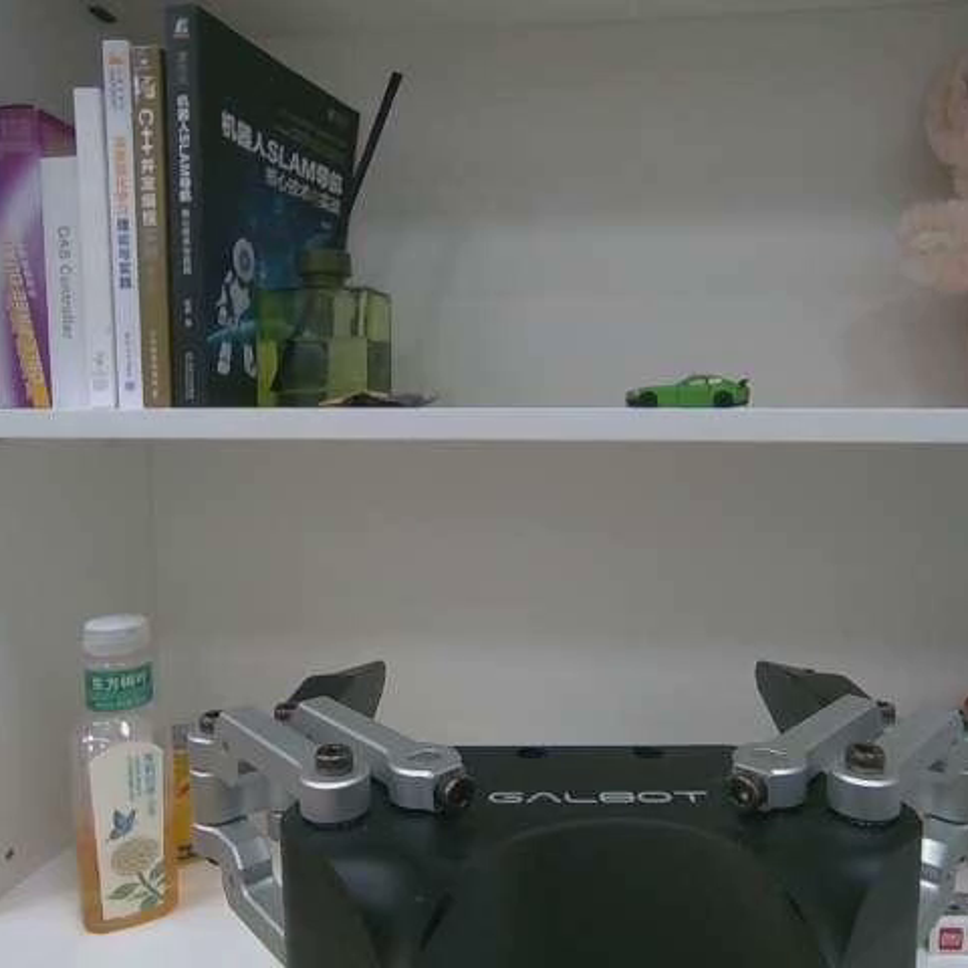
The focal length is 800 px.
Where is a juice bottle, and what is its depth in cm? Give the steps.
Position in the image: (122, 765)
Opposite edges: (111, 615), (130, 925)
Span in the image = √((130 - 111)² + (925 - 615)²) = 311 px
True span ≈ 20.9 cm
Depth = focal length × true span / span in the image = 800 × 20.9 / 311 = 53.8 cm
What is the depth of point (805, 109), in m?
0.64
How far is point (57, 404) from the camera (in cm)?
54.3
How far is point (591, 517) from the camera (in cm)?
69.1
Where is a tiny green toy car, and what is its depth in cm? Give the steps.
Position in the image: (696, 392)
Opposite edges: (630, 391), (749, 391)
Span in the image = 749 - 630 = 119 px
True span ≈ 7.9 cm
Depth = focal length × true span / span in the image = 800 × 7.9 / 119 = 53.1 cm
